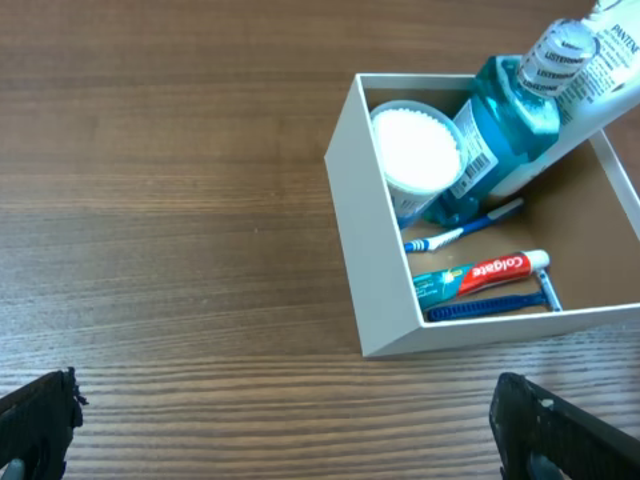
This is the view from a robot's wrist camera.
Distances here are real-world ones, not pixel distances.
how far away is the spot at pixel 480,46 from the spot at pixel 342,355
0.400 meters
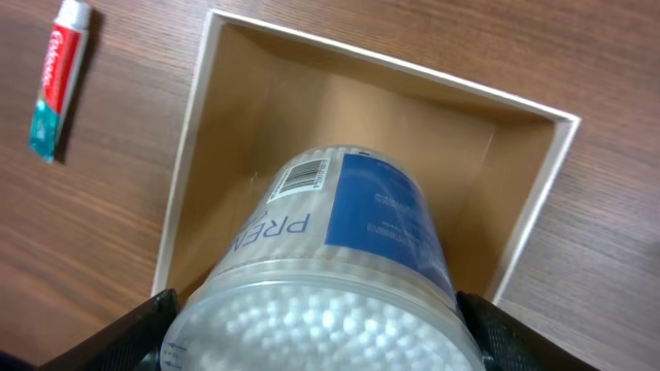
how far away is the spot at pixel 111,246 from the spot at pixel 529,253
0.373 meters
